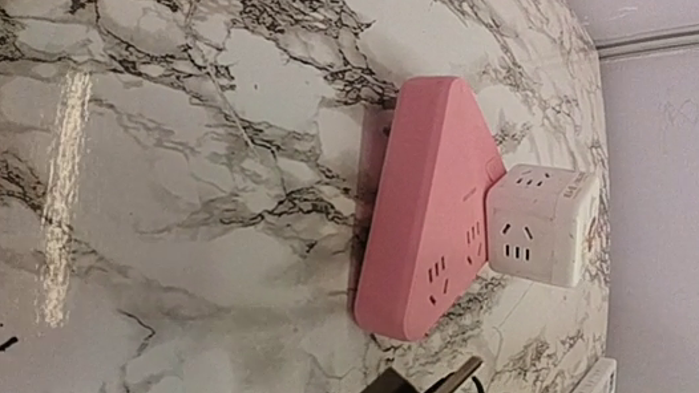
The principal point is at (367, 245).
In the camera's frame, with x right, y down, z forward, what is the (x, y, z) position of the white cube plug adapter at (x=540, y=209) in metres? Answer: (0.093, -0.020, 0.229)
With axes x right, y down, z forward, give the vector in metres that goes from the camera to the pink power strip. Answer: (0.027, 0.005, 0.210)
